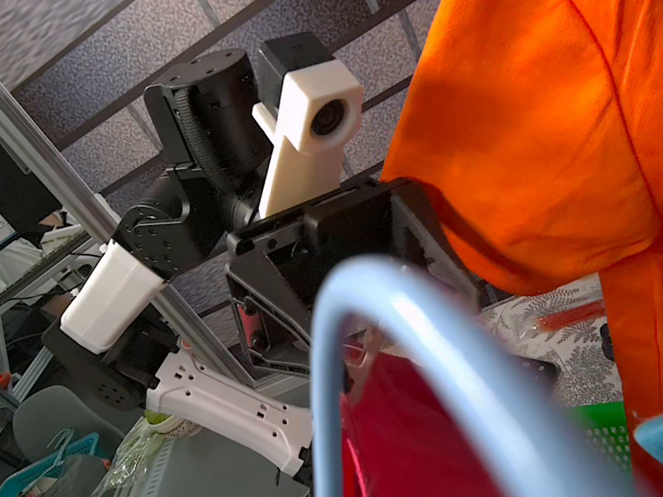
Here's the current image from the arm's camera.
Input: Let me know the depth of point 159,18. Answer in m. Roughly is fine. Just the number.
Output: 0.61
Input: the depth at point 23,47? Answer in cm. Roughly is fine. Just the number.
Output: 63
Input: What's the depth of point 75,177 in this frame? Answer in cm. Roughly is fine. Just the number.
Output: 72
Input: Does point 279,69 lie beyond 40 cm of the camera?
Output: Nope.
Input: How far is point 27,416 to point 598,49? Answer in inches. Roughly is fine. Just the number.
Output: 58
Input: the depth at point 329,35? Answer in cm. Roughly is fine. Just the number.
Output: 61
